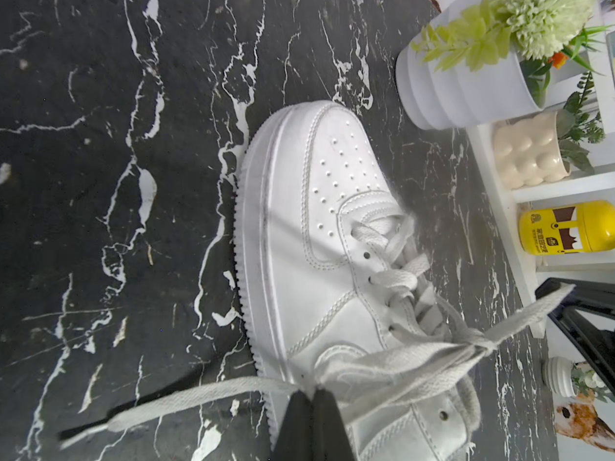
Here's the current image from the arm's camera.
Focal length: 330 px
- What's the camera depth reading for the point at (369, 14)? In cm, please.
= 33.2
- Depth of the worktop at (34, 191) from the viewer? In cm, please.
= 14.0
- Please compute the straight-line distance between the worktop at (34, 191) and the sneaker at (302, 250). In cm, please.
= 12.2
